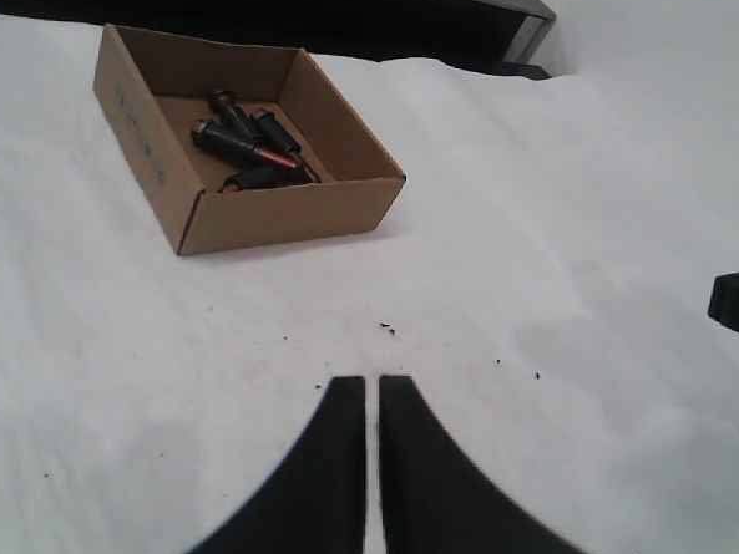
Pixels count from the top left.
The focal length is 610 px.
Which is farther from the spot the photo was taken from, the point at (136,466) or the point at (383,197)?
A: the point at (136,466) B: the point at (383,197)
B
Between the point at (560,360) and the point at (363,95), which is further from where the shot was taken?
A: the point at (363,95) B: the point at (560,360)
A
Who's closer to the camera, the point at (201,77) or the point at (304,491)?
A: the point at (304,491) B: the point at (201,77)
A
